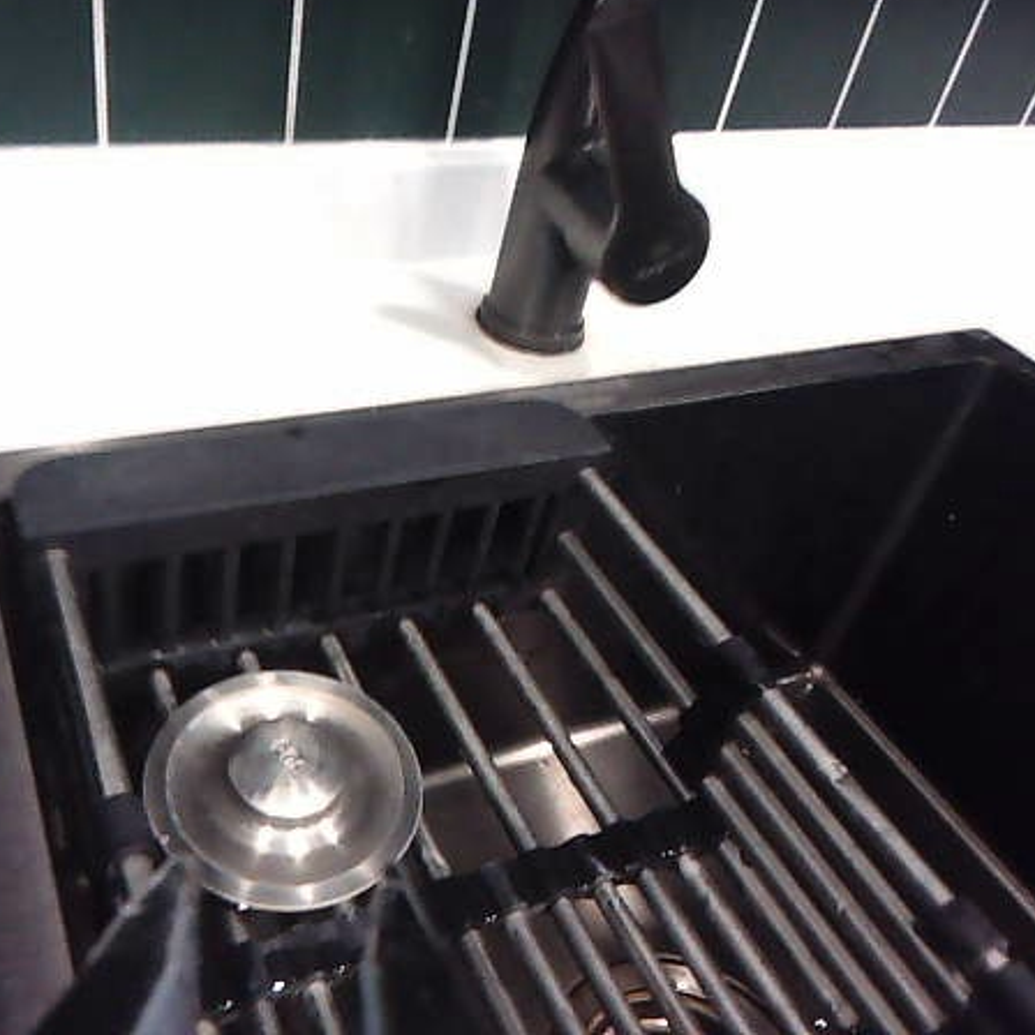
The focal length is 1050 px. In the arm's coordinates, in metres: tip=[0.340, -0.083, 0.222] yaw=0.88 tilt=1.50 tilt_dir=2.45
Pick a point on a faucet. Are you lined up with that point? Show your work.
Faucet: pixel (604, 209)
Going straight down, the gripper lands: below the picture
Offset right in the picture ≈ 0.084 m
Offset up in the picture ≈ 0.304 m
Picture right, in the arm's axes = (cos(yaw), sin(yaw)) = (cos(0.88), sin(0.88)) = (0.637, 0.771)
Picture up, in the arm's axes = (-sin(yaw), cos(yaw)) = (-0.771, 0.637)
Move = offset right × picture right + offset up × picture up = 0.084 × (0.637, 0.771) + 0.304 × (-0.771, 0.637) = (-0.181, 0.258) m
Goal = tip + move = (0.340, -0.083) + (-0.181, 0.258) = (0.159, 0.175) m
Length of the move = √((-0.181)² + 0.258²) = 0.315 m
Lined up (within 0.02 m)? 0.315 ≥ 0.02, so no
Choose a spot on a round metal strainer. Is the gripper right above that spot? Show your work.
Round metal strainer: pixel (280, 775)
Going straight down, the gripper lands: below the picture
Offset right in the picture ≈ -0.013 m
Offset up in the picture ≈ 0.160 m
Picture right, in the arm's axes = (cos(yaw), sin(yaw)) = (cos(0.88), sin(0.88)) = (0.637, 0.771)
Picture up, in the arm's axes = (-sin(yaw), cos(yaw)) = (-0.771, 0.637)
Move = offset right × picture right + offset up × picture up = -0.013 × (0.637, 0.771) + 0.160 × (-0.771, 0.637) = (-0.132, 0.092) m
Goal = tip + move = (0.340, -0.083) + (-0.132, 0.092) = (0.208, 0.009) m
Length of the move = √((-0.132)² + 0.092²) = 0.161 m
Lined up (within 0.02 m)? 0.161 ≥ 0.02, so no
